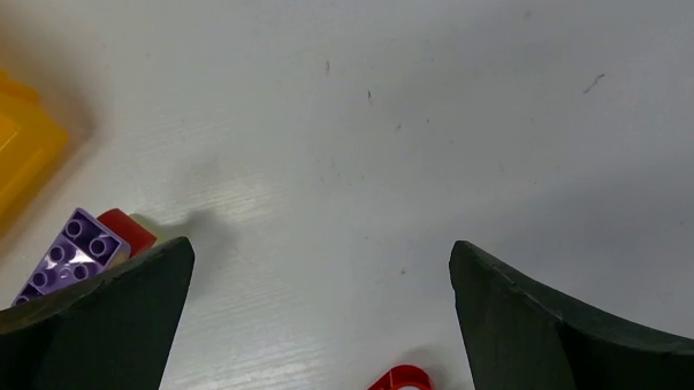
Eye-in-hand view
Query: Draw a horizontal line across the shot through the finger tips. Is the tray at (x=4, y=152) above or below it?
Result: above
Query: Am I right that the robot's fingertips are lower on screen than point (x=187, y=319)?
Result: no
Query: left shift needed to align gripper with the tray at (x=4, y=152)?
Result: yes
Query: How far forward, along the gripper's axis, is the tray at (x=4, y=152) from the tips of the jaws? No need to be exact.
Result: 12 centimeters
